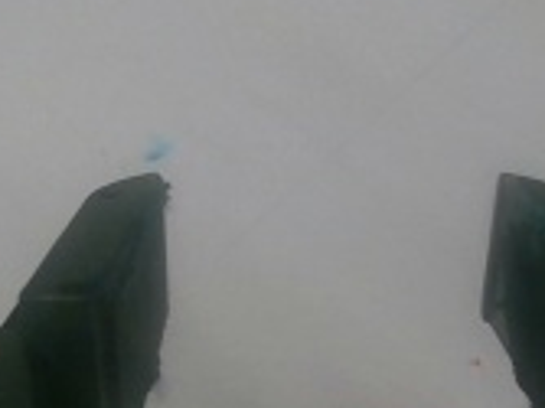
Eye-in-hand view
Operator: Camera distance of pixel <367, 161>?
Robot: 27.0 cm
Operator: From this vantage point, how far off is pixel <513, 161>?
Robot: 28.5 cm
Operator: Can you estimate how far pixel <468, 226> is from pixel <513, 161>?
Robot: 4.5 cm
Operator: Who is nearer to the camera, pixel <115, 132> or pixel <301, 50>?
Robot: pixel <115, 132>
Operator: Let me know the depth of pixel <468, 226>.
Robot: 25.8 cm
